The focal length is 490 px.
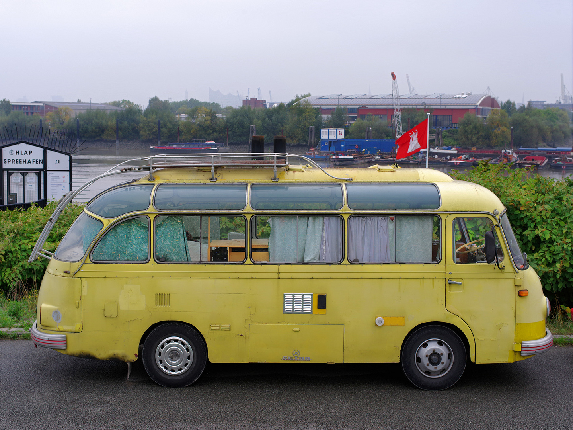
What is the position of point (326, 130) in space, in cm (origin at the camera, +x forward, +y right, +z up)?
(3872, 318, 669)

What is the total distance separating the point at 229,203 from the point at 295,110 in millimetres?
38144

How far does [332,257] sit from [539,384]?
2997 millimetres

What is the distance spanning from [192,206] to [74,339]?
2071 millimetres

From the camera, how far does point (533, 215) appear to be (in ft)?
26.0

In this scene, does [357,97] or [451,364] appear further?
[357,97]

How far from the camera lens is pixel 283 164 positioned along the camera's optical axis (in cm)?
600

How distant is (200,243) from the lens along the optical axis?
569 centimetres

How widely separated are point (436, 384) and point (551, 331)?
3095 mm

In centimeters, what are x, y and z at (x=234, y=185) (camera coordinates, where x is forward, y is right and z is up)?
(584, -63, 35)

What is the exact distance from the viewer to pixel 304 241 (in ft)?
18.7

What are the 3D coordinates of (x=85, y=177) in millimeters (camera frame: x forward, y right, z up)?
(43719, -18030, 3342)

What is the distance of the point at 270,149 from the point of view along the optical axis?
29859mm

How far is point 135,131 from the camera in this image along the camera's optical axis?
39719mm

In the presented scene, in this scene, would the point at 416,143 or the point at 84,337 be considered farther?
the point at 416,143

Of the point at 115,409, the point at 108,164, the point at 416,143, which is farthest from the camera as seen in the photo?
the point at 108,164

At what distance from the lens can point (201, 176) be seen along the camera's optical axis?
19.9 ft

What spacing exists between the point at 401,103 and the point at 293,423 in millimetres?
58592

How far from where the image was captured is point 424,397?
5.52 m

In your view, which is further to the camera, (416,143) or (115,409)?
(416,143)

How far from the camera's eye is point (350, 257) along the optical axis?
5660 mm

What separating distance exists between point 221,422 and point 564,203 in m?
6.49

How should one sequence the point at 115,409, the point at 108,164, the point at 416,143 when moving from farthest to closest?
the point at 108,164 → the point at 416,143 → the point at 115,409
